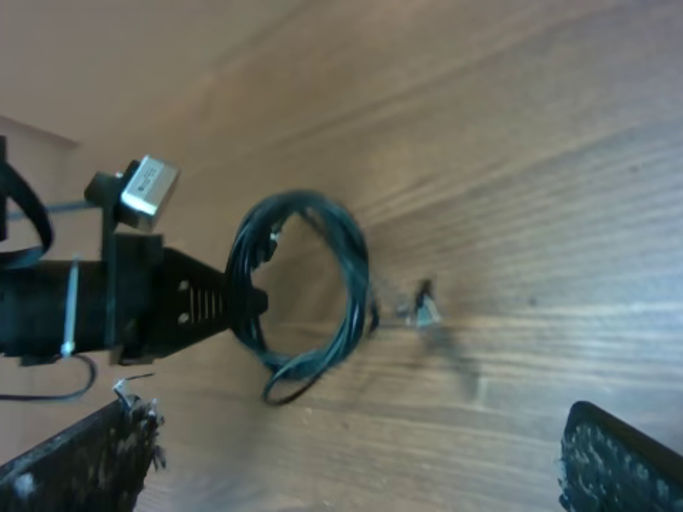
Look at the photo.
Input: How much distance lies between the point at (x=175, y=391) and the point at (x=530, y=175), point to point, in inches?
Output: 19.2
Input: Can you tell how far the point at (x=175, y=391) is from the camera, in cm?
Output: 59.0
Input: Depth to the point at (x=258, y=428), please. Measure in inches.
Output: 19.1
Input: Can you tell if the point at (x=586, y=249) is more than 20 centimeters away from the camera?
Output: yes
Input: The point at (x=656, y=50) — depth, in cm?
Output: 30.1
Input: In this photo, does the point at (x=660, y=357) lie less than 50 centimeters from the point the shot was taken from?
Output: yes
